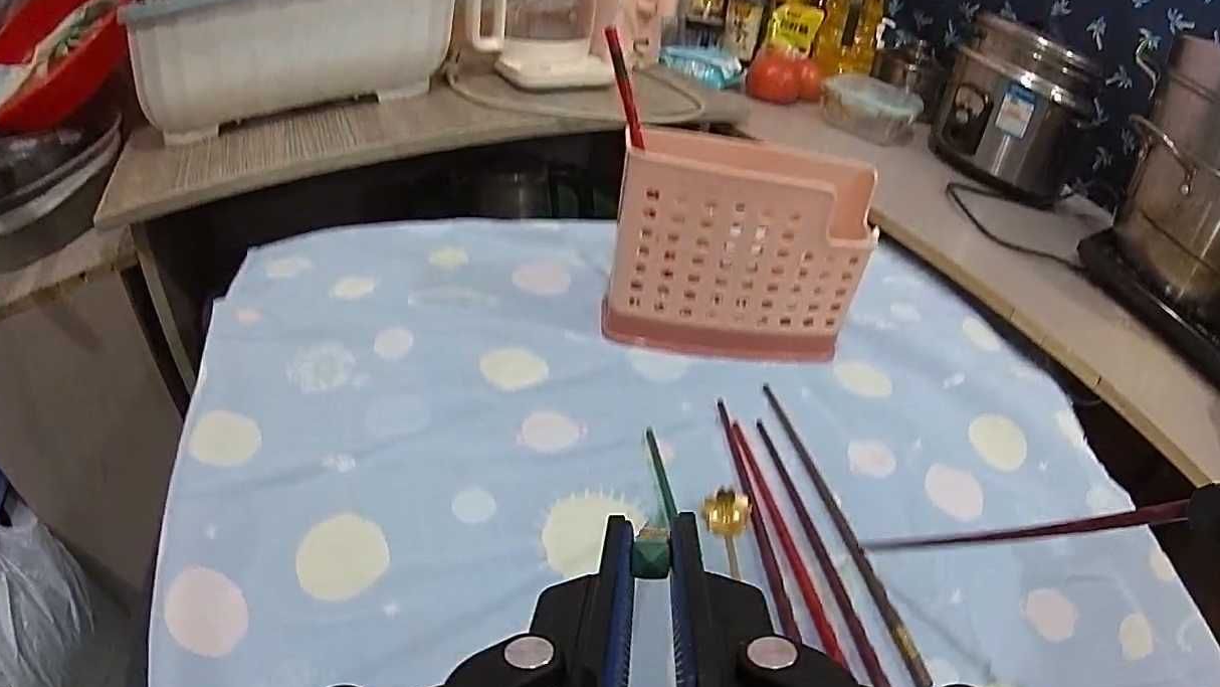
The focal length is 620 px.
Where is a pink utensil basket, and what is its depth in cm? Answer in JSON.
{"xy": [741, 242], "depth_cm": 40.4}
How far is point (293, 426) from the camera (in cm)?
33.8
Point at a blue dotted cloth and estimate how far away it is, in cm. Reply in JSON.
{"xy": [417, 423], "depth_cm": 36.1}
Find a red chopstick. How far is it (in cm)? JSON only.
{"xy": [618, 60], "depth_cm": 38.3}
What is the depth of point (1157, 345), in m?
0.56
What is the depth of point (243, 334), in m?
0.39
